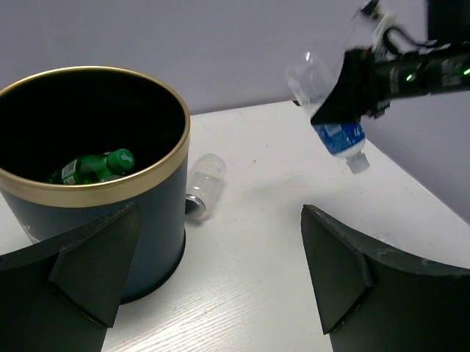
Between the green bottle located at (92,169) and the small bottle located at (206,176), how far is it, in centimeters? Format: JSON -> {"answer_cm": 22.9}
